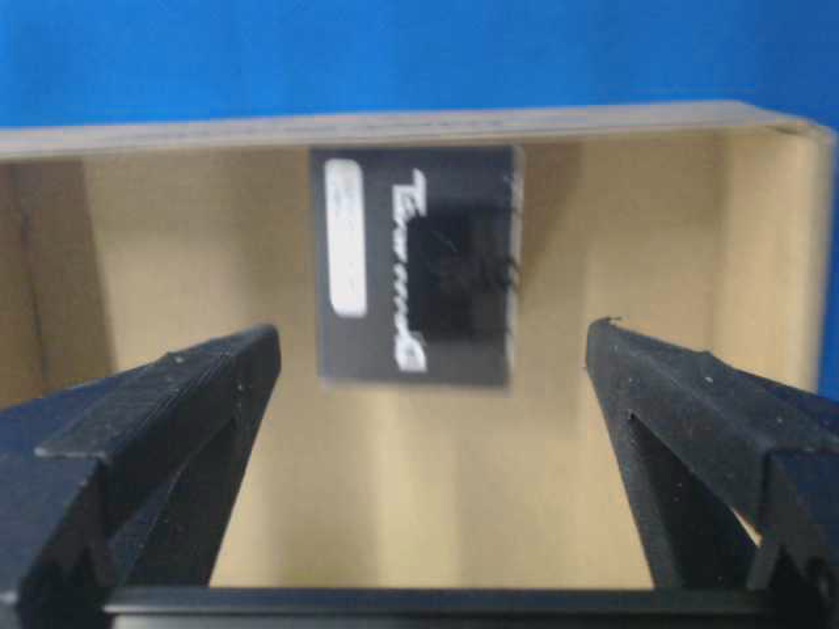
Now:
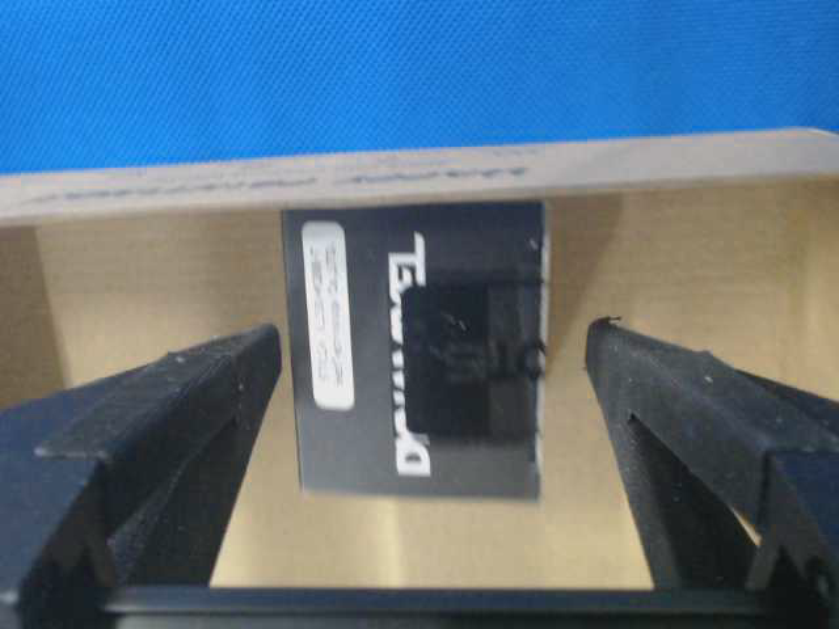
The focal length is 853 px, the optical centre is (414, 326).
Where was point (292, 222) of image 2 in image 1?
[316, 160]
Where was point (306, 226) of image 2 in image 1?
[327, 163]
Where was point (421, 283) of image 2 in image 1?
[421, 210]
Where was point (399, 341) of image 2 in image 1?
[400, 256]
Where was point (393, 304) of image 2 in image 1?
[395, 225]
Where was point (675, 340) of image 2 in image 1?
[623, 275]
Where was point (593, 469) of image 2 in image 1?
[554, 386]
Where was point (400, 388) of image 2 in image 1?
[399, 294]
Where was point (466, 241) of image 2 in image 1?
[455, 176]
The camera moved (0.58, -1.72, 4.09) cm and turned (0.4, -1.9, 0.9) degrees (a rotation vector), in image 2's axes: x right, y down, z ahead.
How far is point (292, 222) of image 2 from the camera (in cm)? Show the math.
Match in image 1: (316, 160)
Lens distortion: small
With the camera's turn undone = (316, 160) rotated by (-0.4, 1.9, -0.9) degrees = (342, 168)
Disparity in y = 168 - 222 = -54 px
Pixels from centre = 168 - 326 = -158 px
Depth = (focal length · move down - pixels from centre · move ahead) / disparity = (853 · (-1.72) - (-158) · 4.09) / (-54) = (-1467.16 - (-646.22)) / (-54) = -820.94 / (-54) = 15.2 cm
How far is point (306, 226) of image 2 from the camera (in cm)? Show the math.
Match in image 1: (327, 163)
Lens distortion: small
With the camera's turn undone = (327, 163) rotated by (-0.4, 1.9, -0.9) degrees = (353, 171)
Disparity in y = 171 - 226 = -55 px
Pixels from centre = 171 - 326 = -155 px
Depth = (focal length · move down - pixels from centre · move ahead) / disparity = (853 · (-1.72) - (-155) · 4.09) / (-55) = (-1467.16 - (-633.95)) / (-55) = -833.21 / (-55) = 15.1 cm
